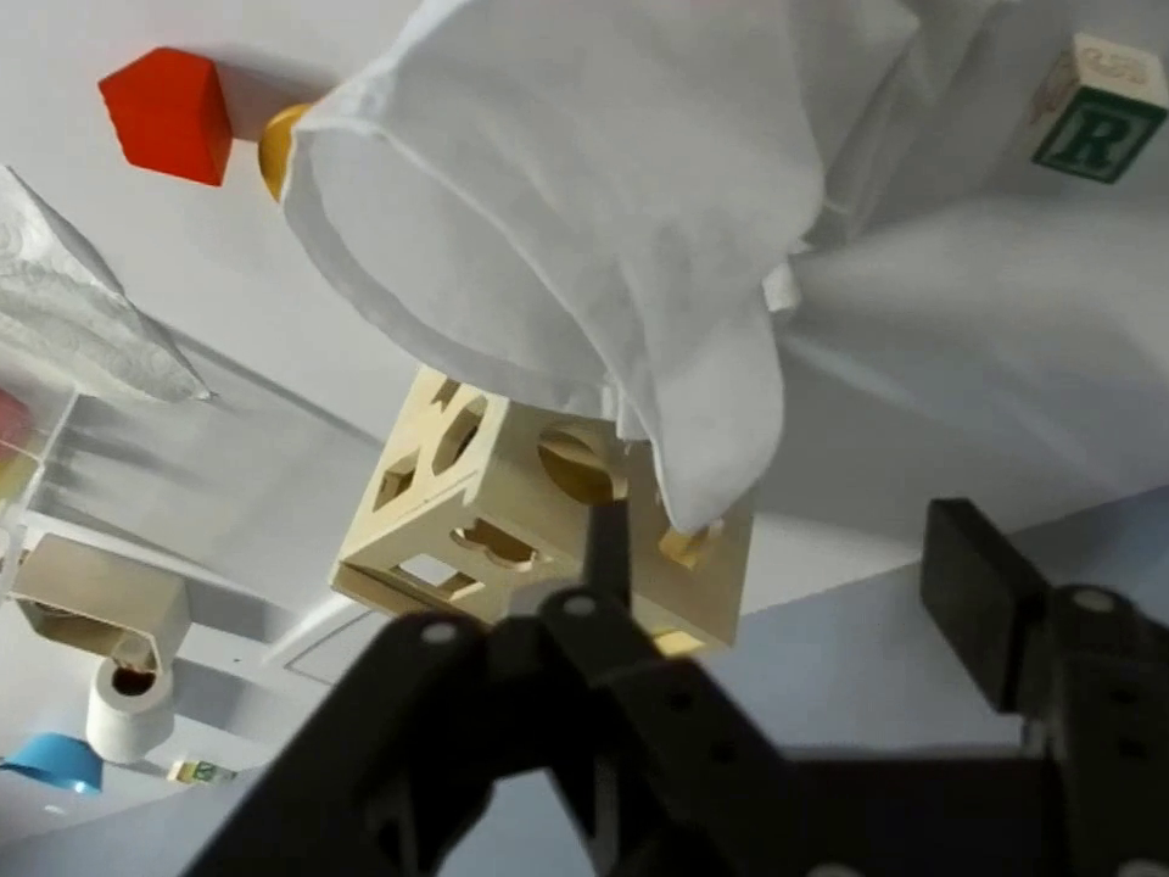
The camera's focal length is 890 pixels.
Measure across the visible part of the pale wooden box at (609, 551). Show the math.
Actual size ≈ 18.9 cm
Opposite edges: (370, 479), (741, 592)
Size in pixels = sqrt((741 - 370)^2 + (592 - 479)^2) = 388 px
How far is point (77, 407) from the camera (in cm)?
62.0
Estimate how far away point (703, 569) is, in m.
0.396
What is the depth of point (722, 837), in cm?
7.4
